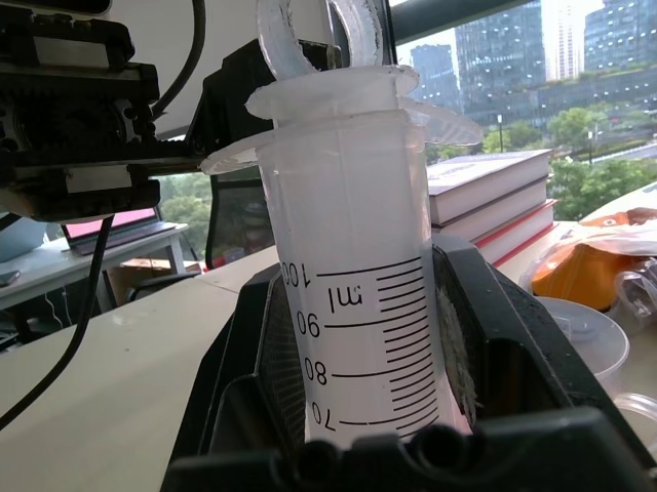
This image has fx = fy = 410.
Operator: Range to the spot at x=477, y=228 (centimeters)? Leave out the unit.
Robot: 49.1
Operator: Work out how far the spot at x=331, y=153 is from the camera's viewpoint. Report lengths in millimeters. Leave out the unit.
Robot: 75
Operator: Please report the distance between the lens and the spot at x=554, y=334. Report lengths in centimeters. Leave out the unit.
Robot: 6.3
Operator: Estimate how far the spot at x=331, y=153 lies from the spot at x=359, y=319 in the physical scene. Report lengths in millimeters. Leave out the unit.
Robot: 32
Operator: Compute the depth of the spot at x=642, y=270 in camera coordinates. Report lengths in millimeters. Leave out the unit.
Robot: 297
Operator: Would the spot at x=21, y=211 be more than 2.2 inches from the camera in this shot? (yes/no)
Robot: yes
